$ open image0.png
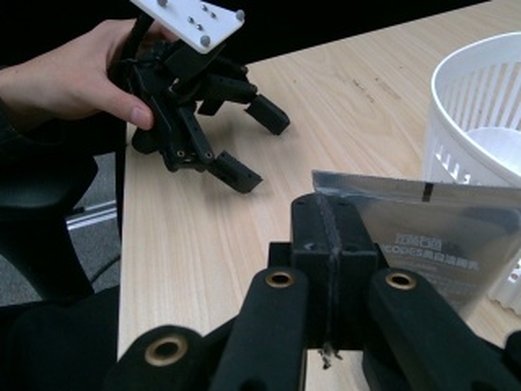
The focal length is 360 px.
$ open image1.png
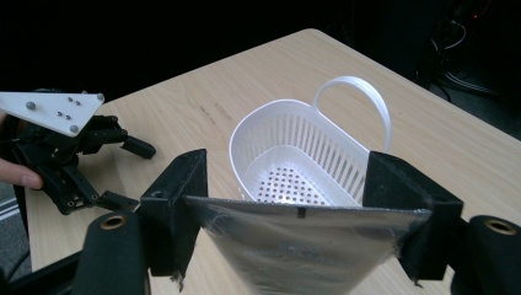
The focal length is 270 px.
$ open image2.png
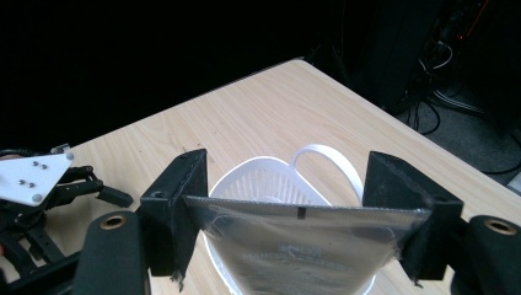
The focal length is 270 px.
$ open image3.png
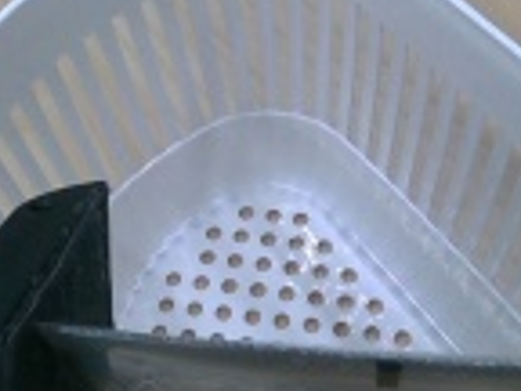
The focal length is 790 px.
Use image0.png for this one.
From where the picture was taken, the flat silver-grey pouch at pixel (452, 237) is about 81 mm away.
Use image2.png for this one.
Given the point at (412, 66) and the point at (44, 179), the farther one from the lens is the point at (412, 66).
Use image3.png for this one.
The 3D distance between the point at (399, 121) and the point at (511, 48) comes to 51 mm.
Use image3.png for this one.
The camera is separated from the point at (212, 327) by 223 mm.
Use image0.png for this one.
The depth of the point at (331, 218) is 87 mm.
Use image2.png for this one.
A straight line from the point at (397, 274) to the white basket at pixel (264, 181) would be 183 mm long.
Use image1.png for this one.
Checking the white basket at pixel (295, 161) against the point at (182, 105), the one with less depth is the white basket at pixel (295, 161).
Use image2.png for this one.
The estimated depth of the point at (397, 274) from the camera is 299 mm.
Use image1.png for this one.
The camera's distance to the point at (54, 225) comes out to 311 mm.
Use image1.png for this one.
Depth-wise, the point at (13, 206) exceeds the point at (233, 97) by 561 mm.
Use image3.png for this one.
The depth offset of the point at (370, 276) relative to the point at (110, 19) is 51 mm.
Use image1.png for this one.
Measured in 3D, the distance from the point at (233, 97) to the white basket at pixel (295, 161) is 175 mm.
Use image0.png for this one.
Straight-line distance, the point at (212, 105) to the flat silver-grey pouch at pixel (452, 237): 290 mm.
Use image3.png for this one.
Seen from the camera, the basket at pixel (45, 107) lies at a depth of 174 mm.
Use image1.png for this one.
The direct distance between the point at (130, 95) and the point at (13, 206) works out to 961 mm.
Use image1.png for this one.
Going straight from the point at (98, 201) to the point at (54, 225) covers 78 mm.
